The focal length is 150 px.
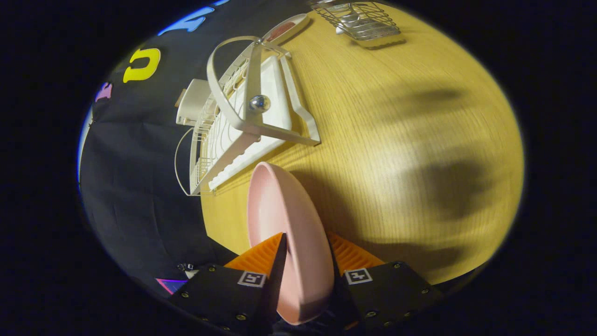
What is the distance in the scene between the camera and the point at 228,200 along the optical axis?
12.32 inches

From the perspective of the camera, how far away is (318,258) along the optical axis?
0.074 meters

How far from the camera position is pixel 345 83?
0.133 metres

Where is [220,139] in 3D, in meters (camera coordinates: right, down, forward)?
(-0.222, -0.106, 0.359)

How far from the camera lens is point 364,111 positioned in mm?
121

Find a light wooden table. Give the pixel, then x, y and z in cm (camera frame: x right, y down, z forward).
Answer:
(382, 140), at (6.5, -3.2, 11.0)

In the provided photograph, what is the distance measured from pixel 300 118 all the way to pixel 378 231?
16.0cm

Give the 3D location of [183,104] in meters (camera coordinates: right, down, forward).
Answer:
(-0.408, -0.270, 0.344)

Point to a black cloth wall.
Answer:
(135, 186)

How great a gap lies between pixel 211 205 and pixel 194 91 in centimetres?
49.0

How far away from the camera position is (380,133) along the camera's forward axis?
0.112 m

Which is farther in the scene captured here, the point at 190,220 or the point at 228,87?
the point at 190,220

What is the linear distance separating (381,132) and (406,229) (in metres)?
0.093

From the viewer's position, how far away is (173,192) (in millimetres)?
751

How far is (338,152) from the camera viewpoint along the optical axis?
0.141 metres

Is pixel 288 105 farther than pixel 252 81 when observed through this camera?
Yes

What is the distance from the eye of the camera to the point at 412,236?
8.6cm

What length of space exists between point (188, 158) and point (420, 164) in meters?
1.207

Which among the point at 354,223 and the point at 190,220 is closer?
the point at 354,223
